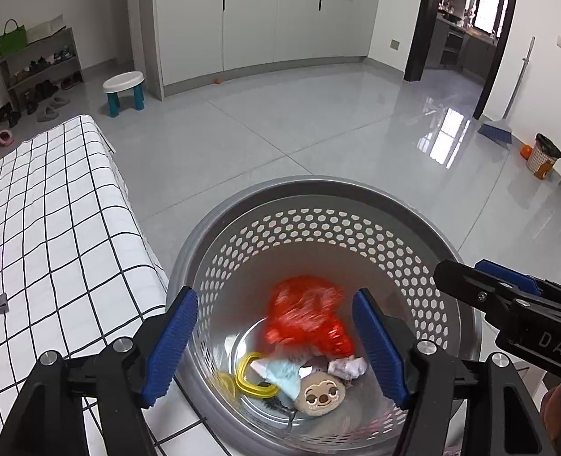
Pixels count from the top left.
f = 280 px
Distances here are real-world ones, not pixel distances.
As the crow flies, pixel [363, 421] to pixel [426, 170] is 1.142 m.
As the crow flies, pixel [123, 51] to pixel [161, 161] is 2.182 m.
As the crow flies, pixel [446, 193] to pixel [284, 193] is 1.062 m.
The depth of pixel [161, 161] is 1.039 m.
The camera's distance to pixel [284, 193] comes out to 0.270 m.
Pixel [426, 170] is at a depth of 1.138 m.
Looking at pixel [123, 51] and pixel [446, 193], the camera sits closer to pixel [446, 193].
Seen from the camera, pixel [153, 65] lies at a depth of 1.304 m.
